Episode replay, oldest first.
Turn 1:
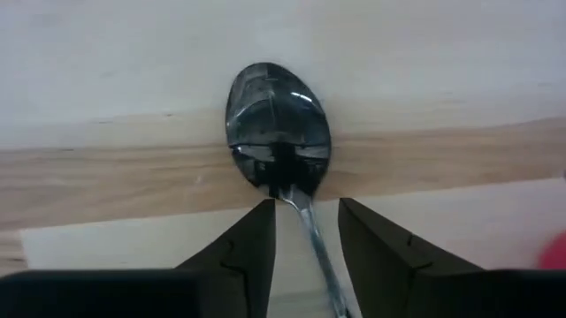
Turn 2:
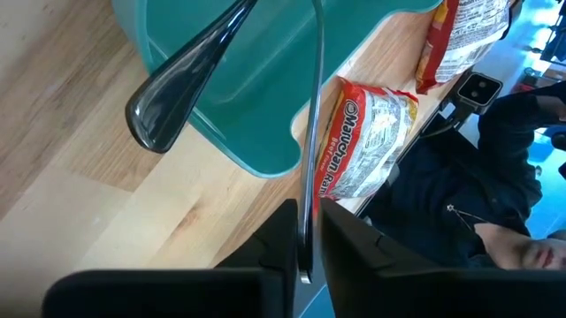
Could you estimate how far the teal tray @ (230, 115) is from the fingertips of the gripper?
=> 81 mm
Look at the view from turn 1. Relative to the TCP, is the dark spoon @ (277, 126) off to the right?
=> Nope
